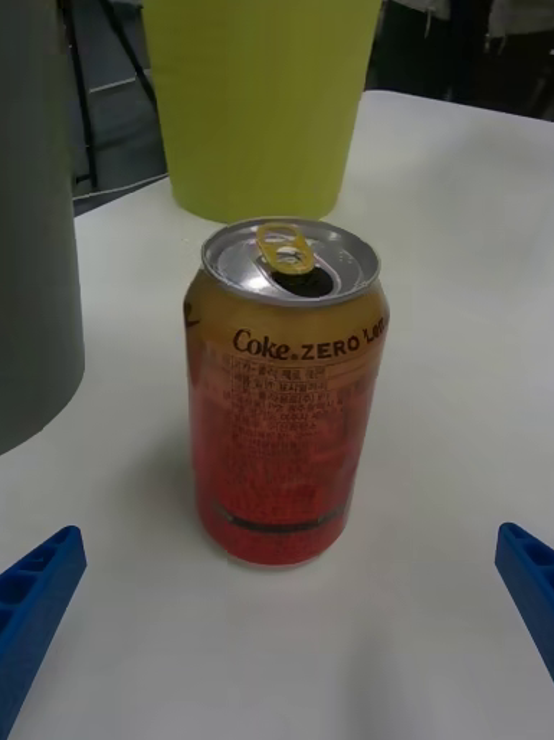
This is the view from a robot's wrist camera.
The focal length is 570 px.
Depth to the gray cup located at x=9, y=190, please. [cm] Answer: 21.7 cm
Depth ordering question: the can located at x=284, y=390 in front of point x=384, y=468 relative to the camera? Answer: Yes
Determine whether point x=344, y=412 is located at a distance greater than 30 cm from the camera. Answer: No
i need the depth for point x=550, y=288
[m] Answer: 0.434 m
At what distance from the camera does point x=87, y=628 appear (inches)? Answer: 8.3 in
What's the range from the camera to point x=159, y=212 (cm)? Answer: 50.3 cm
